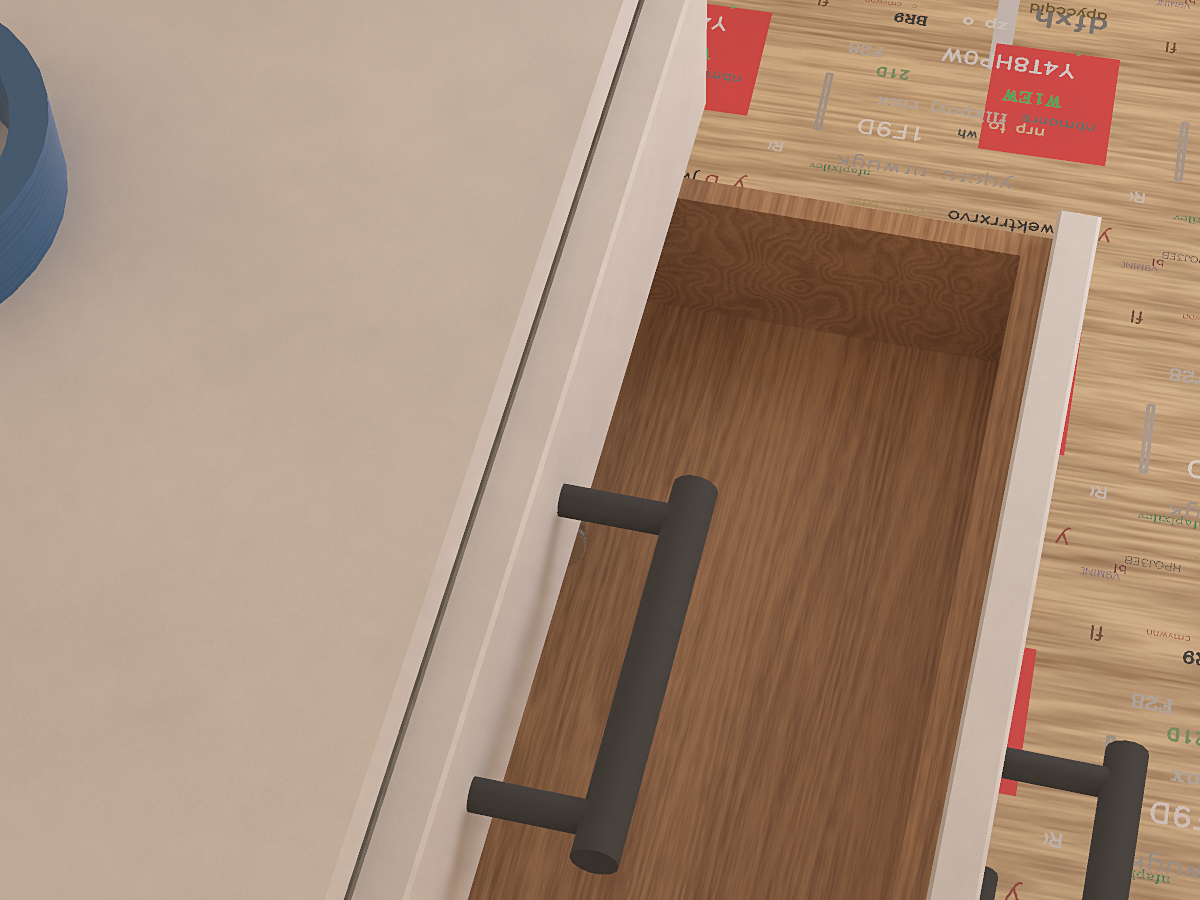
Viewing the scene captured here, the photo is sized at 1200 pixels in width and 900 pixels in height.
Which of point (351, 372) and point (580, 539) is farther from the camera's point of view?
point (580, 539)

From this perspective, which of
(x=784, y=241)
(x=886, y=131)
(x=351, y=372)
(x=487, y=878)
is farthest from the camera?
(x=886, y=131)

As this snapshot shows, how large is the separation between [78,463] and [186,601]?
0.04 meters

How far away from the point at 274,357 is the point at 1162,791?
1.670 ft

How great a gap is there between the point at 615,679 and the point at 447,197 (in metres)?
0.17

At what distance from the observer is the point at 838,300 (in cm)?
79.7

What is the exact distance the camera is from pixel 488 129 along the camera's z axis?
0.65 meters

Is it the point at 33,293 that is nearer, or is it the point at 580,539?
the point at 33,293

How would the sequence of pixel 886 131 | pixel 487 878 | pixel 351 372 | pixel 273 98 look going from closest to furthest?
1. pixel 351 372
2. pixel 273 98
3. pixel 487 878
4. pixel 886 131

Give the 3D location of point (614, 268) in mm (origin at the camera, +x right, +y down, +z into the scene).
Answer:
(3, -44, 658)

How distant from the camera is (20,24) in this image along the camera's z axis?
67.2cm

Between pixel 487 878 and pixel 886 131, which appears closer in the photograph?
pixel 487 878

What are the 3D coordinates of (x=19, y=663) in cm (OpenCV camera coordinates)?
(-12.0, 4.4, 56.4)

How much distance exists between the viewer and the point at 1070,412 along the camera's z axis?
3.646 ft

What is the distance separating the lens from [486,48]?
664mm

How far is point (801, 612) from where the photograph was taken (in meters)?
0.75

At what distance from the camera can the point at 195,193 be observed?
2.094 feet

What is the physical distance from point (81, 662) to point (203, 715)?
29 millimetres

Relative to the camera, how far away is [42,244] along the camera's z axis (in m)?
0.63

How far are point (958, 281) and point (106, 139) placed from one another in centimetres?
25.5

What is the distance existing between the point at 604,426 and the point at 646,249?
0.161 feet

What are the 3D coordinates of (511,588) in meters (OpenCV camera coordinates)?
(-0.019, 0.030, 0.600)

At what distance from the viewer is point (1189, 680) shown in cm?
103.6
